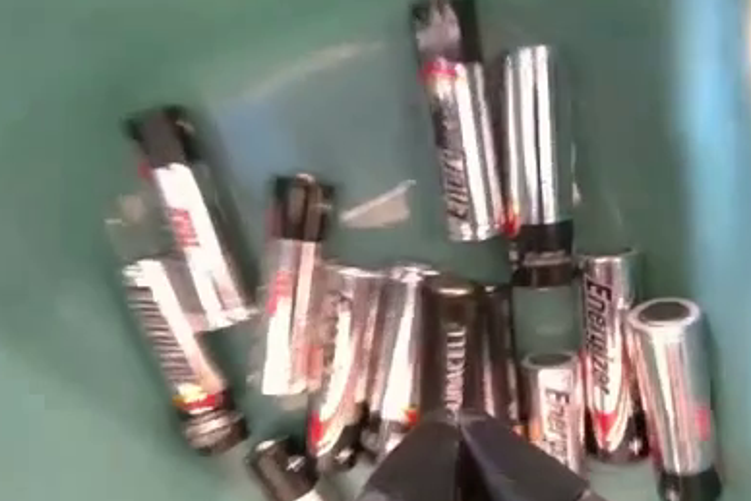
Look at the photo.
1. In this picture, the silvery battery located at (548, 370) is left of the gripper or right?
right
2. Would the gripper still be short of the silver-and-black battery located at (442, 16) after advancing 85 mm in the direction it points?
no
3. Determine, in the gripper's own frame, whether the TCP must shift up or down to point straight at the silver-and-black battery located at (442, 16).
up
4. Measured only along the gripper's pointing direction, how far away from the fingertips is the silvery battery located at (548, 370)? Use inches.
1.2
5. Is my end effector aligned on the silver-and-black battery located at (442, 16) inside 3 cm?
no
